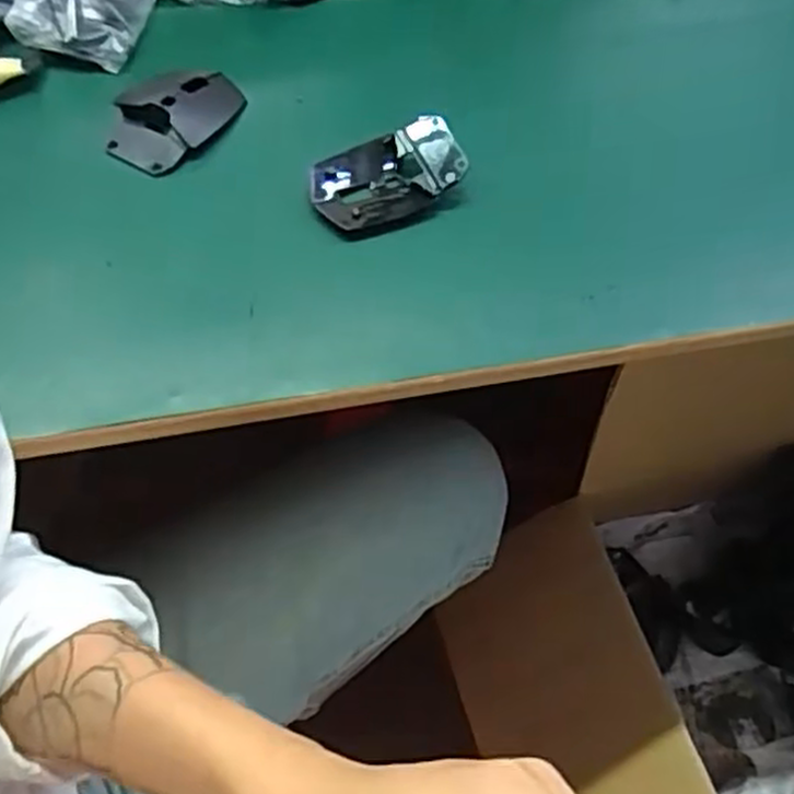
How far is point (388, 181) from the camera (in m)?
0.420
